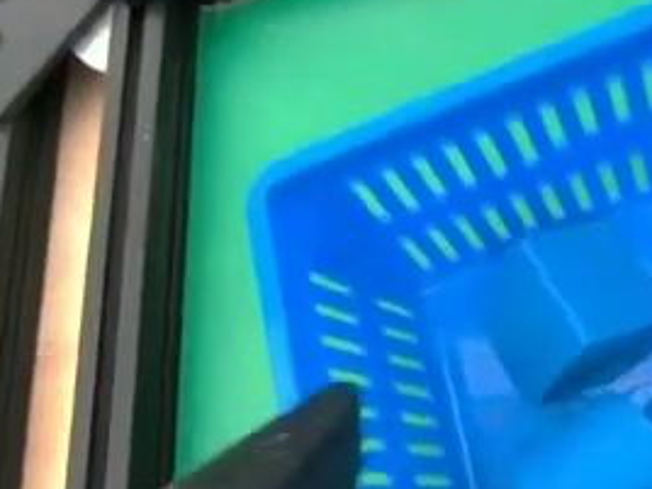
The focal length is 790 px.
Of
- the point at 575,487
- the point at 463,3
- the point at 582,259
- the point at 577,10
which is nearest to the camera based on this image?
the point at 575,487

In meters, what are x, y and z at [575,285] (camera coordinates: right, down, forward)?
(0.057, 0.009, 0.174)

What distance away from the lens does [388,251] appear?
0.197 m

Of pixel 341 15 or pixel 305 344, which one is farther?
pixel 341 15

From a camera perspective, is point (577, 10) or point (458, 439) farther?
point (577, 10)

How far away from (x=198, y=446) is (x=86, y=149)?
12.0 centimetres

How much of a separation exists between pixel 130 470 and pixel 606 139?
153 mm

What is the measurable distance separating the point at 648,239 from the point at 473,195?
0.149 ft

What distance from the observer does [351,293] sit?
0.185 meters

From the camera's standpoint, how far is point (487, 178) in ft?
0.584

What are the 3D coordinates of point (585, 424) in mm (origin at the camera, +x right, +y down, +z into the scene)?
(57, 40, 166)

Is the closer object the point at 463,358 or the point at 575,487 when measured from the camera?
the point at 575,487

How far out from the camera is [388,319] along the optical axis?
193mm

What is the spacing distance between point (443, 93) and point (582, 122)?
0.041 metres

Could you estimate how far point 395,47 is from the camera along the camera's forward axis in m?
0.253

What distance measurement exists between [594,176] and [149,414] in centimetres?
14.1

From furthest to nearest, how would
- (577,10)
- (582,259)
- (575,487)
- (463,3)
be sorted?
1. (463,3)
2. (577,10)
3. (582,259)
4. (575,487)

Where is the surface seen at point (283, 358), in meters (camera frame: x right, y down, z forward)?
(-0.008, 0.022, 0.156)

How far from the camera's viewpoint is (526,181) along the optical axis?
180 mm

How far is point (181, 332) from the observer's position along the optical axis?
0.254 meters

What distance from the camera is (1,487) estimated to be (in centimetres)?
25.4

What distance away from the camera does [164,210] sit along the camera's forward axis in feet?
0.866

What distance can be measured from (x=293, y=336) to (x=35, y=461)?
0.140 m
